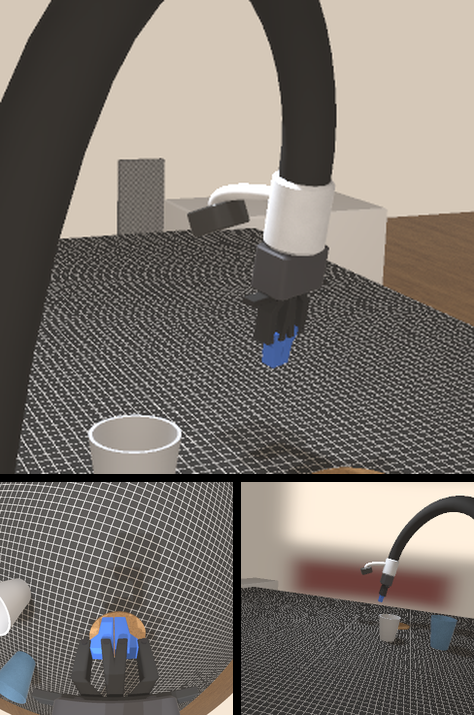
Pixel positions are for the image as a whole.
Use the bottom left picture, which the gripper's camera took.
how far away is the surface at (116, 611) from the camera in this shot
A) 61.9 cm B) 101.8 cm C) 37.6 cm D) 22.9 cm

D

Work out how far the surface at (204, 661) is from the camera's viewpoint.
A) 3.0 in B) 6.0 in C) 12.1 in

C

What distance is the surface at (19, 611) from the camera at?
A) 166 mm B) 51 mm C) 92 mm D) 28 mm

A

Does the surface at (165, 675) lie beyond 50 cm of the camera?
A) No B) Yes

A

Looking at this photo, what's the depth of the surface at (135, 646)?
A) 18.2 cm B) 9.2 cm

B

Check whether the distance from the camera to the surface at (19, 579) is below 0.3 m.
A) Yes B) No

A

